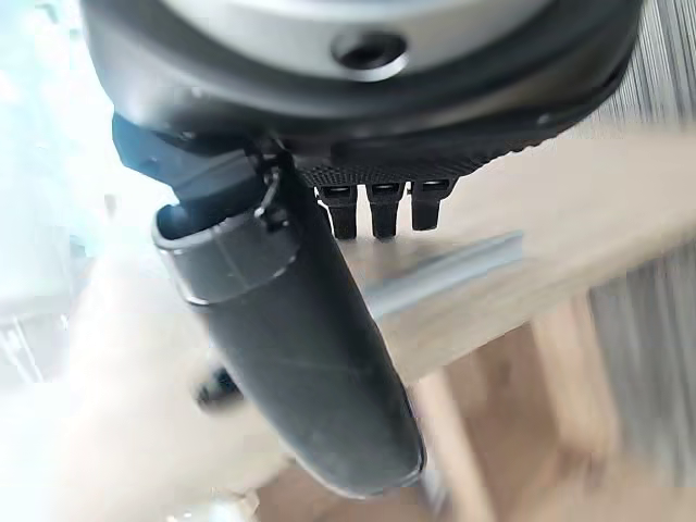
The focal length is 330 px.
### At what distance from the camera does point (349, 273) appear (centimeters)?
6.4

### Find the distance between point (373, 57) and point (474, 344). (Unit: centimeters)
8.9

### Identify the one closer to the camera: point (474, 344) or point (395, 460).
point (395, 460)

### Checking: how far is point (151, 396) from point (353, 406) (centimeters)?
9.8

